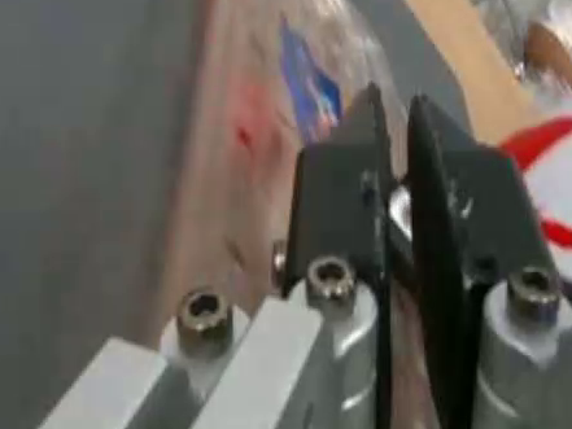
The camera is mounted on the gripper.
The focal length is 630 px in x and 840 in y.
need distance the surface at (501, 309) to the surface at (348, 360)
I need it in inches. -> Approx. 0.9 in.
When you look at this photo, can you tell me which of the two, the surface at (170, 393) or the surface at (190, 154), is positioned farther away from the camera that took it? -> The surface at (190, 154).
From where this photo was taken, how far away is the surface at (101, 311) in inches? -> Approx. 6.5 in.
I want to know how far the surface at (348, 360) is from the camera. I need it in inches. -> Approx. 3.6 in.
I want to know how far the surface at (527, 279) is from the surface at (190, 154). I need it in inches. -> Approx. 5.6 in.
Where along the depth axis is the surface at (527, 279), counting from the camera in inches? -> Approx. 3.7 in.
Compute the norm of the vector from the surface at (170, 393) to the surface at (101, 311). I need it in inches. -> Approx. 3.4 in.
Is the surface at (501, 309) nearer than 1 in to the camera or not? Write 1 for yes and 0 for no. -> 0
